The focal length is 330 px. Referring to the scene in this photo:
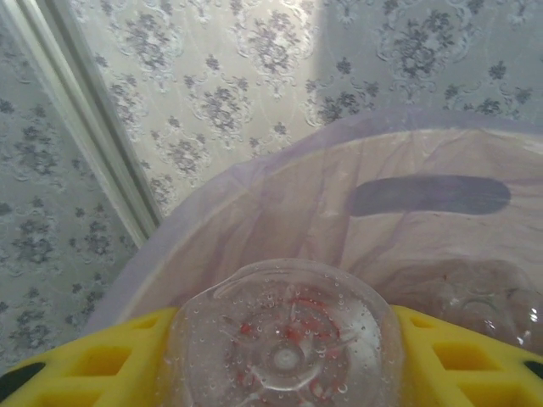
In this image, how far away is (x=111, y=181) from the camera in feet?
1.30

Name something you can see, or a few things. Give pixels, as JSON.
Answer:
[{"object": "clear bottle", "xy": [284, 326]}]

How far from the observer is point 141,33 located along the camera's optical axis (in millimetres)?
290

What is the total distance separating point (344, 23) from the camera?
0.25 metres

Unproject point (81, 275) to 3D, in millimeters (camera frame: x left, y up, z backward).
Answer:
(223, -82, -378)

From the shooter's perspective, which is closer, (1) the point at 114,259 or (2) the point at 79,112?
(2) the point at 79,112

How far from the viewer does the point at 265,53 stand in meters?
0.28

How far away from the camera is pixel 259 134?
0.34 m

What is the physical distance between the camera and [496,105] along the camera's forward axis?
0.27 meters

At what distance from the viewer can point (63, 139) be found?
13.19 inches

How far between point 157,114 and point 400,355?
34.0 cm

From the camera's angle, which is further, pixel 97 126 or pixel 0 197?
pixel 97 126

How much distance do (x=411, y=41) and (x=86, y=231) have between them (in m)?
0.38

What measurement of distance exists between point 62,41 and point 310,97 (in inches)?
8.94

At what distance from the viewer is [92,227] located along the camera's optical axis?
389 mm

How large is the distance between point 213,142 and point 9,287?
23.2 cm

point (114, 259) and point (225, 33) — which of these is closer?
point (225, 33)

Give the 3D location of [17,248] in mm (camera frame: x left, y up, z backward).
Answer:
(235, -40, -299)
